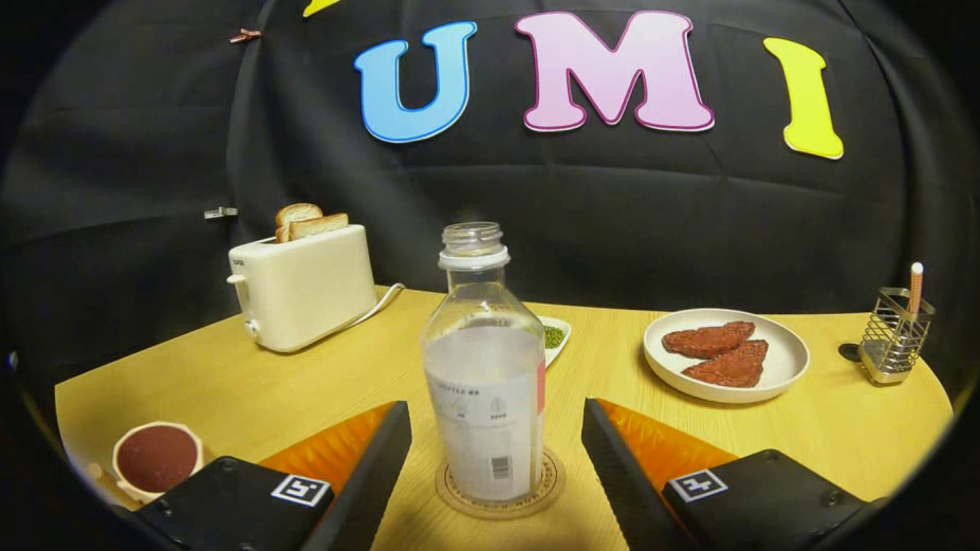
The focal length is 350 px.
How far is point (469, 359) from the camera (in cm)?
12.8
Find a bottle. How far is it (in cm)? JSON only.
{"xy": [485, 368], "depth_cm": 12.8}
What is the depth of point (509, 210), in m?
0.640
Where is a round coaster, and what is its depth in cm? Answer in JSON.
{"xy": [500, 510], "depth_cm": 15.4}
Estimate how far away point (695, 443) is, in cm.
9.0
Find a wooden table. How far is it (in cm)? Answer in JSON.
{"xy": [270, 400], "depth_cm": 29.3}
